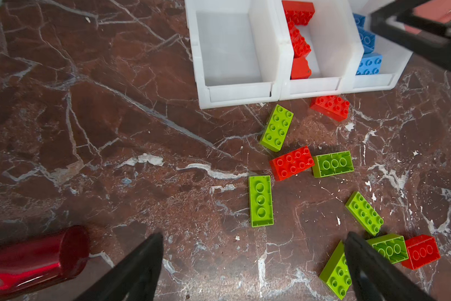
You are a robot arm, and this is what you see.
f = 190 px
Moving straight along its axis, the tool tip reaches the level of the blue lego near x=371, y=60 after 0.278 m.
The lateral correction needed for the blue lego near x=371, y=60 is to the right.
Aiming the tool tip at the shiny red cylinder without moving forward requires 0.182 m left and 0.084 m down.
The forward distance from the fingertips along the tool axis to the small red lego near x=330, y=105 is 0.245 m.
The depth of the shiny red cylinder is 0.173 m.
To grasp the small lime brick near x=275, y=132, the jaws have to slide right.
To grasp the small red lego near x=330, y=105, the jaws have to slide right.
To be level with the small lime brick near x=275, y=132, the gripper must still advance 0.198 m.
